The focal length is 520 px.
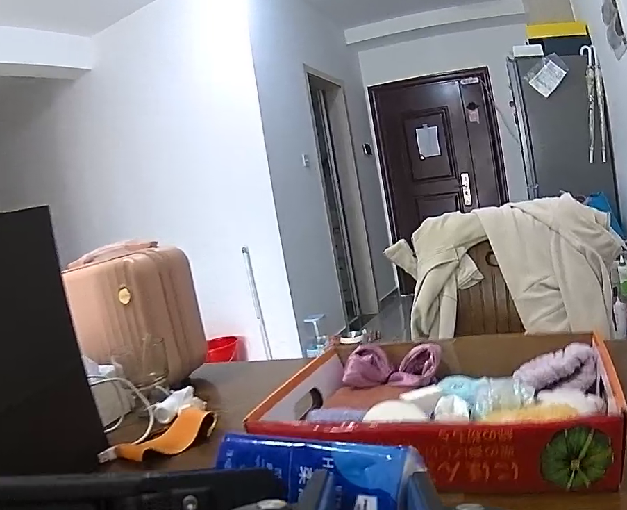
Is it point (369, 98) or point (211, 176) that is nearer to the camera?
point (211, 176)

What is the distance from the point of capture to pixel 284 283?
10.267 feet

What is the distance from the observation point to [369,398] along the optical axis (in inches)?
21.40

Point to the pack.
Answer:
[292,466]

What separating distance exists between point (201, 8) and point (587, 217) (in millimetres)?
2880

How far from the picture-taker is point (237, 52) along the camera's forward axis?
303.6cm

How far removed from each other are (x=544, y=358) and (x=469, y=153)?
4.480m

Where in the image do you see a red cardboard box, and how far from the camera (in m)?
[507,459], 0.350 m

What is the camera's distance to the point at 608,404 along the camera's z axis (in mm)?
385

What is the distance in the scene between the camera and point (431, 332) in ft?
4.122

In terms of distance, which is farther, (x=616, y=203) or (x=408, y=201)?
(x=408, y=201)

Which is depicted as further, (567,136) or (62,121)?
(62,121)

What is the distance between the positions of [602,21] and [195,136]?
2.473 metres

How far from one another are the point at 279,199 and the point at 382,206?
2064 mm

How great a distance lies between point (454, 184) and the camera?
4789mm

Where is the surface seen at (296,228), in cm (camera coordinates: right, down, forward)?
(-10.8, -16.9, 333.5)

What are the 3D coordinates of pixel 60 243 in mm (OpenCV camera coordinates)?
(-2045, -177, 3852)

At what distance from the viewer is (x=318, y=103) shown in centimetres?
407.1

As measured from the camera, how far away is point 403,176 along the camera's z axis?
4978mm
